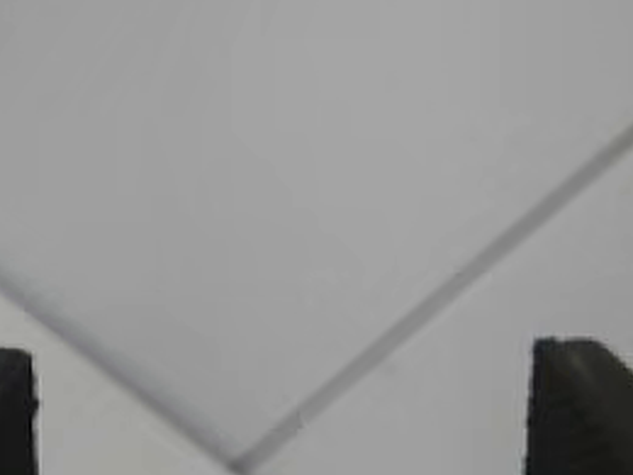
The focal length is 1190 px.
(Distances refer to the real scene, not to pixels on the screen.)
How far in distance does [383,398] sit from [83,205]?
13.9 cm

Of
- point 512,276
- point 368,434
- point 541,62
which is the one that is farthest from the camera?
point 368,434

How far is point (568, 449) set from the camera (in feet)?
0.35

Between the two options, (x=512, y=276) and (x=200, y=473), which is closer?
(x=512, y=276)

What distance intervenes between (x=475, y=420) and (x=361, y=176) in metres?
0.11

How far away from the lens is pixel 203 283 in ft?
1.52

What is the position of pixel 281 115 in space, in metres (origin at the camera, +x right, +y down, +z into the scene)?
(-0.012, -0.043, 0.418)

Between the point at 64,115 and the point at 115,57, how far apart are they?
35mm

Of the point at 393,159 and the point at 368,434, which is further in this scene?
the point at 368,434

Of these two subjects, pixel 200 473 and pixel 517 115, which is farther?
pixel 200 473

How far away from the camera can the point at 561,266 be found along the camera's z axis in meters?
0.41

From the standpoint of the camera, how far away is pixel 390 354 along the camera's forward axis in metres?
0.45

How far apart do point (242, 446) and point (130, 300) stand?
78mm

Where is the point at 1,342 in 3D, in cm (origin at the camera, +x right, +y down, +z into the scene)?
(-12.7, 4.2, 48.2)

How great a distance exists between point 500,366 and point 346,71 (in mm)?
125

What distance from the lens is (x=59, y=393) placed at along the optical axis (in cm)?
48.3

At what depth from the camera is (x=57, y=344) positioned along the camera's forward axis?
1.614 feet

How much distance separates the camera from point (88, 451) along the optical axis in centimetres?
47.5

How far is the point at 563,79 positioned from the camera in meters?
0.38

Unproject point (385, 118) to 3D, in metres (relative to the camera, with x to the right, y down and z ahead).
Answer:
(0.024, -0.041, 0.405)

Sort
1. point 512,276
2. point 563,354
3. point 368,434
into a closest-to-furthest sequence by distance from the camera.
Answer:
point 563,354, point 512,276, point 368,434

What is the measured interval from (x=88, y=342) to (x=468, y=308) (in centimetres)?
16.4

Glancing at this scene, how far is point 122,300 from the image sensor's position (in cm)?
48.1
